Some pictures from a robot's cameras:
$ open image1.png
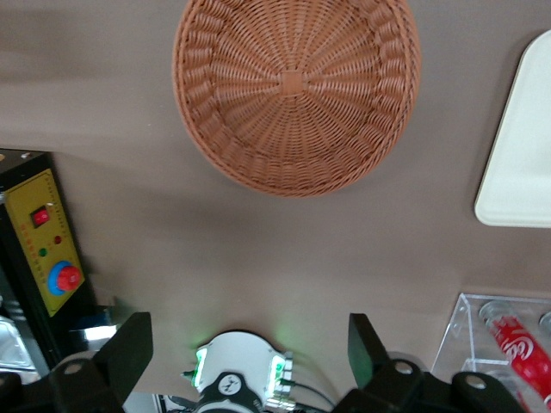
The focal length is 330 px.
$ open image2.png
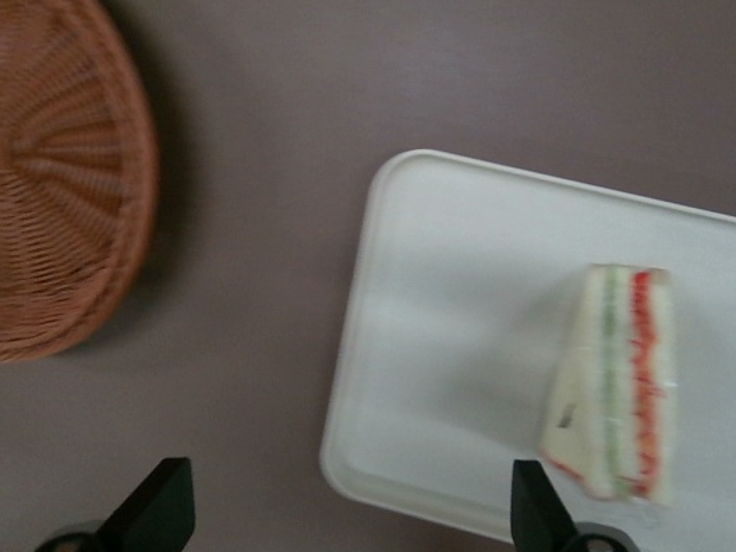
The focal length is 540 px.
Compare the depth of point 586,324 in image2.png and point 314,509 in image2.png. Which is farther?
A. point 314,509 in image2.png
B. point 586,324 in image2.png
A.
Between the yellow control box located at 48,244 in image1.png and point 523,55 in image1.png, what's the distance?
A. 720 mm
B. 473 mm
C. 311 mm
A.
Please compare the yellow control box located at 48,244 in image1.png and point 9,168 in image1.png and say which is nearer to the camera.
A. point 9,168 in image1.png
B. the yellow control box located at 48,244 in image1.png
A.
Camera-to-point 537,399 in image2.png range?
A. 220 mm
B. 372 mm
B.
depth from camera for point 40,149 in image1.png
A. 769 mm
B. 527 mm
B.
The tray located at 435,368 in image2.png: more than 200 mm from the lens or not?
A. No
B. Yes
B.
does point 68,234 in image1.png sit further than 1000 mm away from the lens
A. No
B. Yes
A.
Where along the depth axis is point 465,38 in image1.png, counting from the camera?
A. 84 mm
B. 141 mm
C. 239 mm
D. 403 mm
D.
